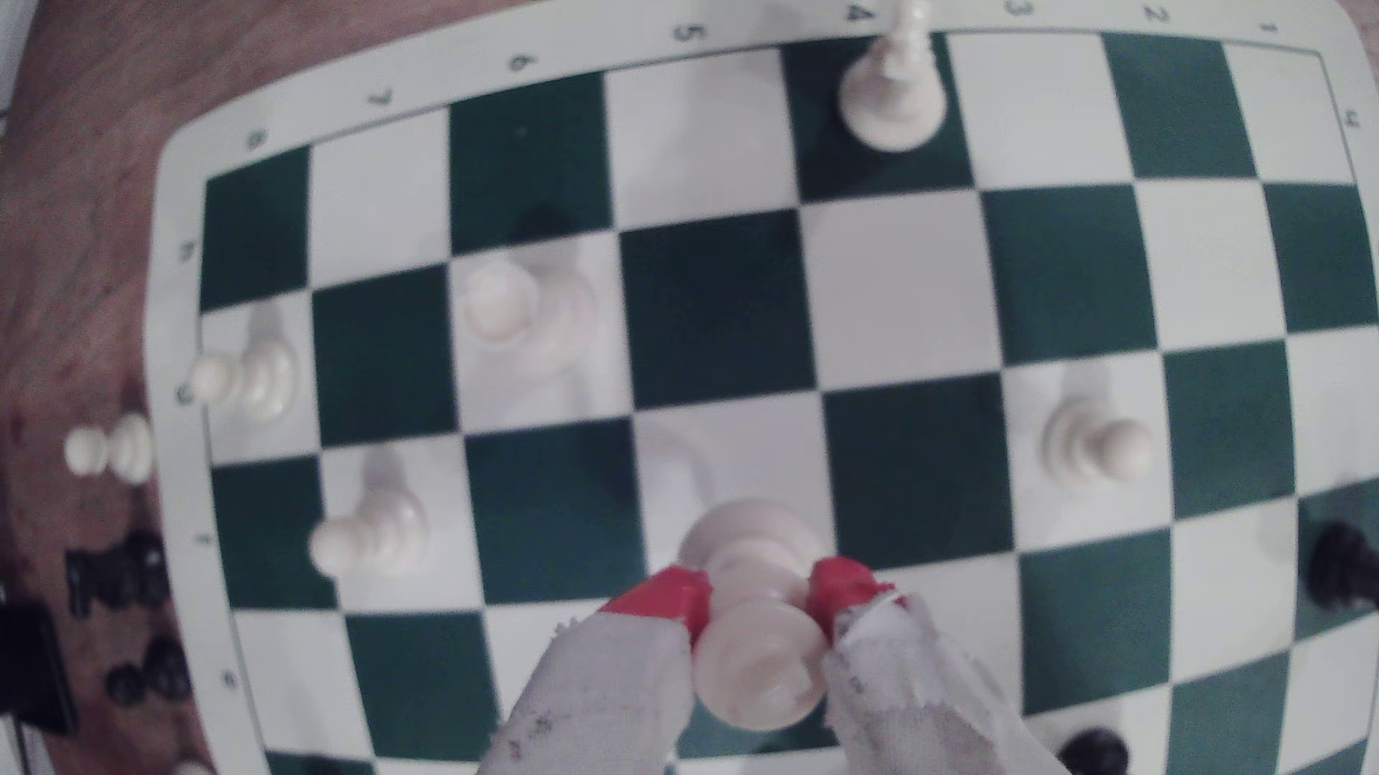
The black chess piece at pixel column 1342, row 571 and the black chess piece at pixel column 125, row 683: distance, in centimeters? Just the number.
30
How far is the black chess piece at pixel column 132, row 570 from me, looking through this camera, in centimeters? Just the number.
17
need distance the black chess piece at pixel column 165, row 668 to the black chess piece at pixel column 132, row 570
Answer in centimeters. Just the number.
3
